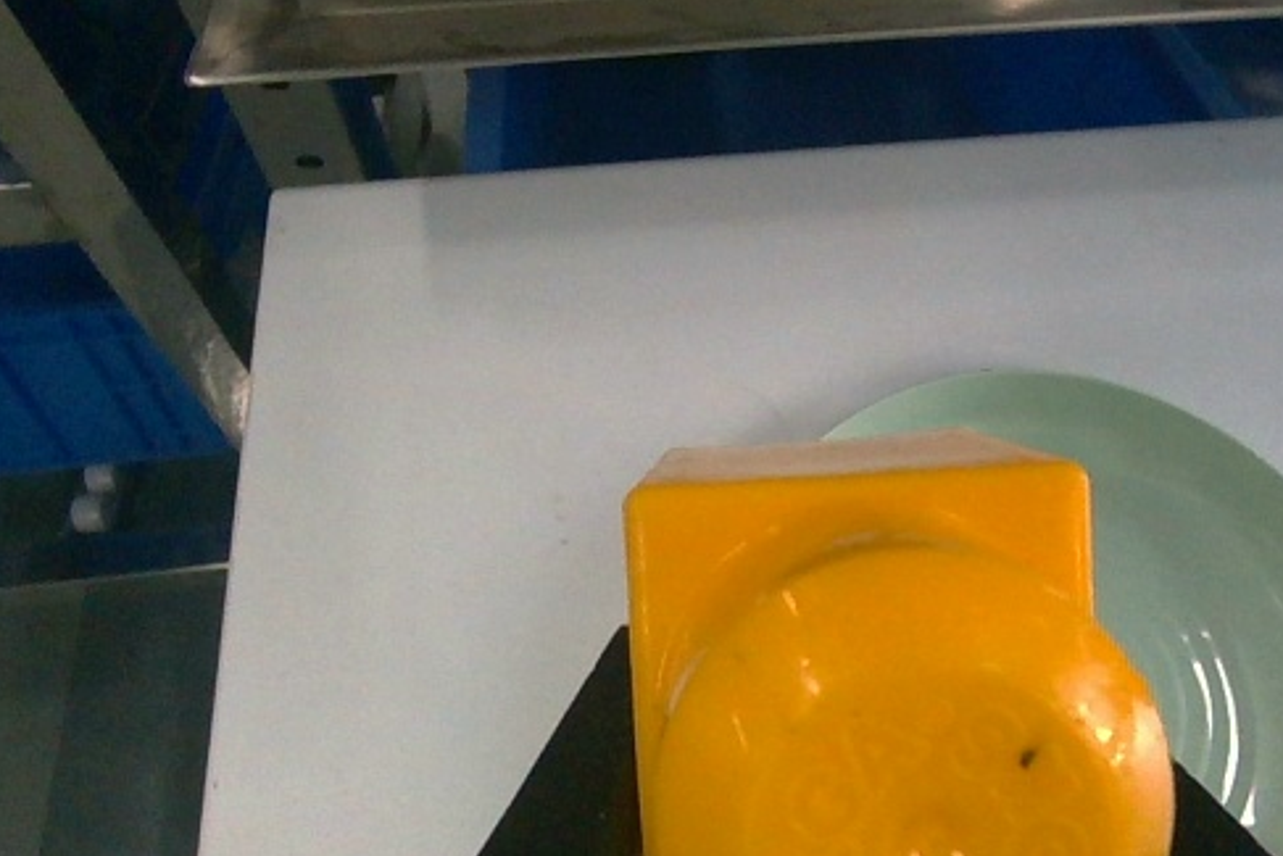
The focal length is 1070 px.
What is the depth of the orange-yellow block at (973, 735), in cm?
6.6
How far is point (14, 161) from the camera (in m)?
0.461
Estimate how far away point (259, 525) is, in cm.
30.5
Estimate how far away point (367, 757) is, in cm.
27.4
